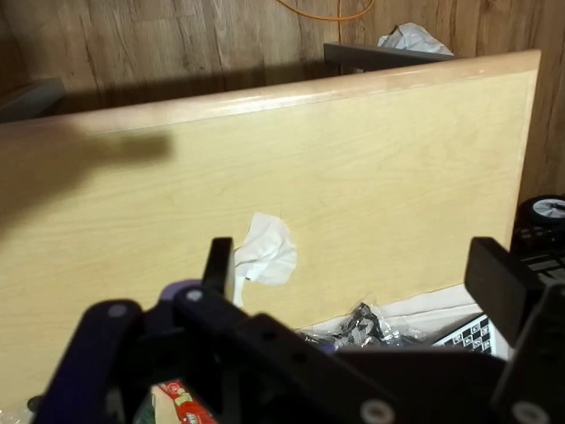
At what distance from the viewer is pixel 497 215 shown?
752mm

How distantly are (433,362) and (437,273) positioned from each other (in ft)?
2.37

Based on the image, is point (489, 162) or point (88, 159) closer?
point (88, 159)

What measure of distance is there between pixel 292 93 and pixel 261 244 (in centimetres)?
22.3

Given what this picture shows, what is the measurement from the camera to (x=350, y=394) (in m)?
0.07

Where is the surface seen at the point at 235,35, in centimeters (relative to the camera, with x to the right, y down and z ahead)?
(-14.4, -53.8, 131.0)

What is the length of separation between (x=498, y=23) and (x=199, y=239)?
4.779 ft

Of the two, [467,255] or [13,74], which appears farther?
[13,74]

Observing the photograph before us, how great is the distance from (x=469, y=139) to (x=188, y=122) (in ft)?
1.41

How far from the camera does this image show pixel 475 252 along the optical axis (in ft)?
0.52

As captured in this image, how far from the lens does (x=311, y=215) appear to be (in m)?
0.65

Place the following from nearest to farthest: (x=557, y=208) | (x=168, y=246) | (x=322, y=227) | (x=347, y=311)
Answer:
(x=168, y=246), (x=322, y=227), (x=347, y=311), (x=557, y=208)

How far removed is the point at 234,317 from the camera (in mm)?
104

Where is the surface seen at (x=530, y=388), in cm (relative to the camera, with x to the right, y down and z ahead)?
(4.2, 3.0, 7.4)

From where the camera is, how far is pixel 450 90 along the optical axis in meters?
0.64

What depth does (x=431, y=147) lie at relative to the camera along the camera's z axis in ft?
2.18

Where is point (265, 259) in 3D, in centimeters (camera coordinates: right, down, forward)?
(-2.7, 7.3, 66.4)

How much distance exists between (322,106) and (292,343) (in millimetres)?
540

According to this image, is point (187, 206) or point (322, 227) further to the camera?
point (322, 227)

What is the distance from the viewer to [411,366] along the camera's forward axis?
0.09m

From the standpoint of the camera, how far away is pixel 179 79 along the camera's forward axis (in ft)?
4.29

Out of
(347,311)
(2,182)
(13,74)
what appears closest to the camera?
(2,182)

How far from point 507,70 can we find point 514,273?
62.6cm
